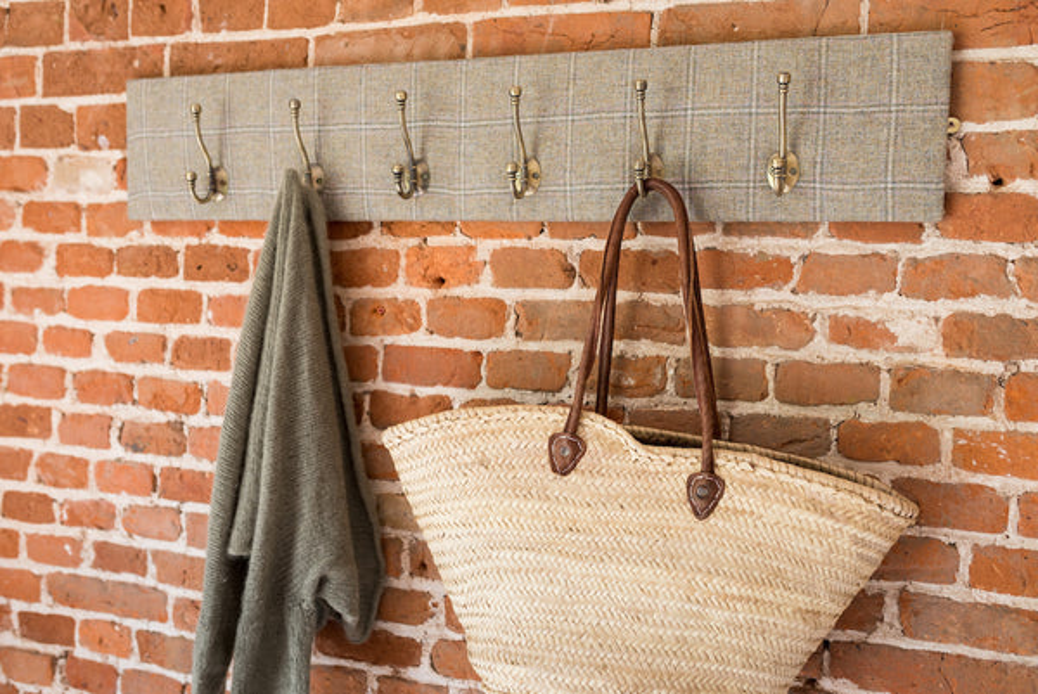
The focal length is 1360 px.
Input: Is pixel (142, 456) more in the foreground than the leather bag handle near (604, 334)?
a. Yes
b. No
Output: b. No
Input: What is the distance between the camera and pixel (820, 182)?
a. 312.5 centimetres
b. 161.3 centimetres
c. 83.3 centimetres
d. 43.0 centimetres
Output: b. 161.3 centimetres
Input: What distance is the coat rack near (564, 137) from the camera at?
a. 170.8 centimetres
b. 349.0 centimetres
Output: a. 170.8 centimetres
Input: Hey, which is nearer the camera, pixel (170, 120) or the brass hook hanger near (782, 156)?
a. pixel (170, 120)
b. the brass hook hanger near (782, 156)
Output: b. the brass hook hanger near (782, 156)
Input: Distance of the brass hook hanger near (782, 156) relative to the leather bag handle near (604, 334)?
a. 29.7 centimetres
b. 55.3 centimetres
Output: a. 29.7 centimetres
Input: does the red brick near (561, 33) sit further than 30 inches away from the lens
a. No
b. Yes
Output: b. Yes
